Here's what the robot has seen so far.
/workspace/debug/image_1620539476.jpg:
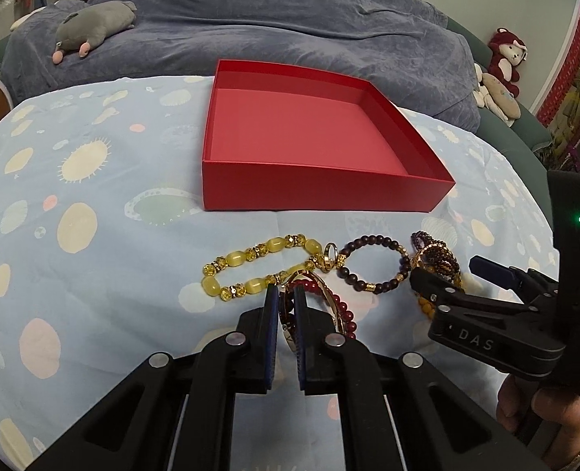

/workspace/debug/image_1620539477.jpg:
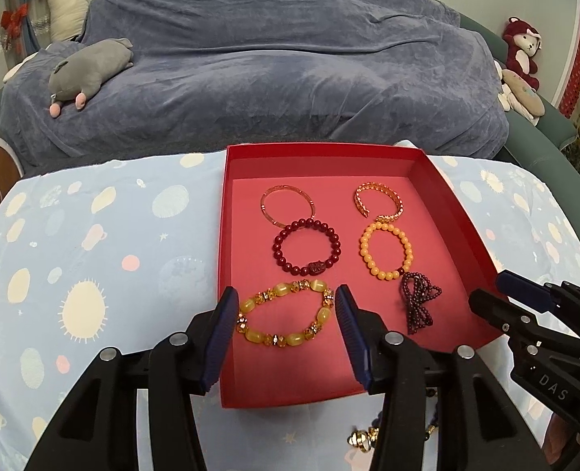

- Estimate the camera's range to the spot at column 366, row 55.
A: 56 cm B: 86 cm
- B
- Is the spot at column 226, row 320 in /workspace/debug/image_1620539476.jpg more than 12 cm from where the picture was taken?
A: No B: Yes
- B
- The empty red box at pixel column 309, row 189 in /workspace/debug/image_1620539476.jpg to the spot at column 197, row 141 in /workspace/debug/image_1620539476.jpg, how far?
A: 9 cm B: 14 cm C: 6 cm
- B
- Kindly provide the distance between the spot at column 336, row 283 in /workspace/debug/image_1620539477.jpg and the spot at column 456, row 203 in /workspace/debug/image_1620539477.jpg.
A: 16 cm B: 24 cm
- A
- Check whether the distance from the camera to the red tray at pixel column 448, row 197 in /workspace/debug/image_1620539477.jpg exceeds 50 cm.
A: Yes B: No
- B
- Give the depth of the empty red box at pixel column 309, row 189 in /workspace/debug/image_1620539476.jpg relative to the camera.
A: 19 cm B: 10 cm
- A
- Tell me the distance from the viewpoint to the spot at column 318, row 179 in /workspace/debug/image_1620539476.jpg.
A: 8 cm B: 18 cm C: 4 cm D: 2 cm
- B
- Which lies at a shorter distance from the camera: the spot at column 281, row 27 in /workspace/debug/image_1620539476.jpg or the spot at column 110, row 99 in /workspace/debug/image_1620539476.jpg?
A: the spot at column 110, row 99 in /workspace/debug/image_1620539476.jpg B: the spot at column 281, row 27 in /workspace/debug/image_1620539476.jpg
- A
